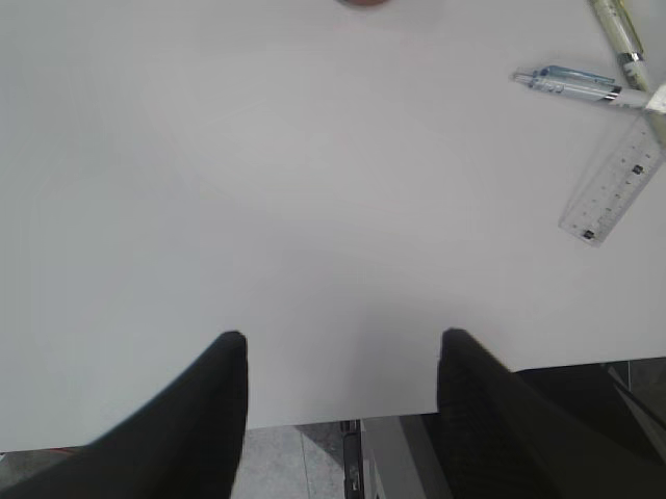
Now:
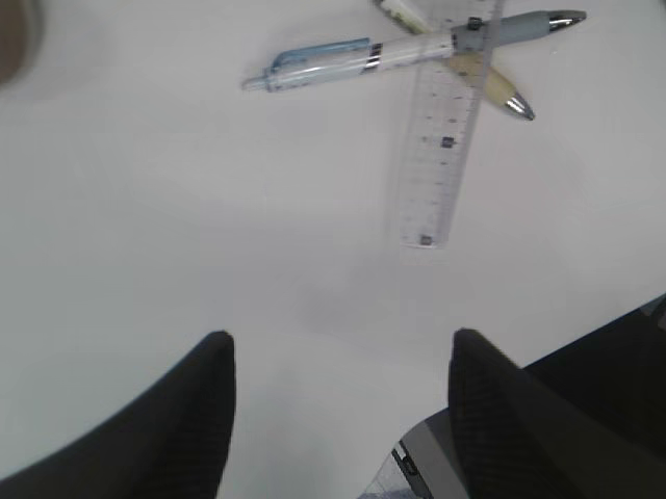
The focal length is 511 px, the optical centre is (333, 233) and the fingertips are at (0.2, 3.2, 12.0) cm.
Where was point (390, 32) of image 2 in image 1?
[622, 84]
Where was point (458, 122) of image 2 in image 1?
[651, 158]
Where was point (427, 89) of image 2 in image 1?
[639, 128]
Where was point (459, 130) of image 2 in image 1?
[649, 164]
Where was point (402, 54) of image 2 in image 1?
[631, 99]
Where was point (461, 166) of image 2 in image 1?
[639, 190]
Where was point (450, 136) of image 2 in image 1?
[641, 166]
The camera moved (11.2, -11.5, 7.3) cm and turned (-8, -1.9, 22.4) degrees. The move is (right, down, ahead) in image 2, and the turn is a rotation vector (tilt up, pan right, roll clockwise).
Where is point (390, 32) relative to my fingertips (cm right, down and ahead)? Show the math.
Match in image 1: (622, 84)
Lens distortion: small
Corrected for the turn = (622, 84) rotated by (8, 1.9, -22.4) degrees = (565, -113)
Parallax in x = 565 - 390 = 175 px
Pixels from centre = 565 - 333 = 232 px
Depth = (focal length * move right - pixels from centre * move ahead) / parallax = (511 * 11.2 - 232 * 7.3) / 175 = (5723.2 - 1693.6) / 175 = 4029.6 / 175 = 23.0 cm
Right of the camera = (x - centre x) * depth / focal length = (390 - 333) * 23.0 / 511 = 2.6 cm
Down from the camera = (y - centre y) * depth / focal length = (32 - 233) * 23.0 / 511 = -9.0 cm
Offset = (right, down, depth) - fingertips = (2.6, -9.0, 23.0) - (0.2, 3.2, 12.0) = (2.4, -12.2, 11.0) cm
Is that point where the fingertips would close? no
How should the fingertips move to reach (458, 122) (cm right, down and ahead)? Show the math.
Match in image 1: (651, 158)
Lens distortion: small
Corrected for the turn = (651, 158) rotated by (8, 1.9, -22.4) degrees = (620, -47)
Parallax in y = -47 - 122 = -169 px
Pixels from centre = -47 - 233 = -280 px
Depth = (focal length * move down - pixels from centre * move ahead) / parallax = (511 * (-11.5) - (-280) * 7.3) / (-169) = (-5876.5 - (-2044)) / (-169) = -3832.5 / (-169) = 22.7 cm
Right of the camera = (x - centre x) * depth / focal length = (458 - 333) * 22.7 / 511 = 5.6 cm
Down from the camera = (y - centre y) * depth / focal length = (122 - 233) * 22.7 / 511 = -4.9 cm
Offset = (right, down, depth) - fingertips = (5.6, -4.9, 22.7) - (0.2, 3.2, 12.0) = (5.4, -8.1, 10.7) cm
Is that point where the fingertips would close? no
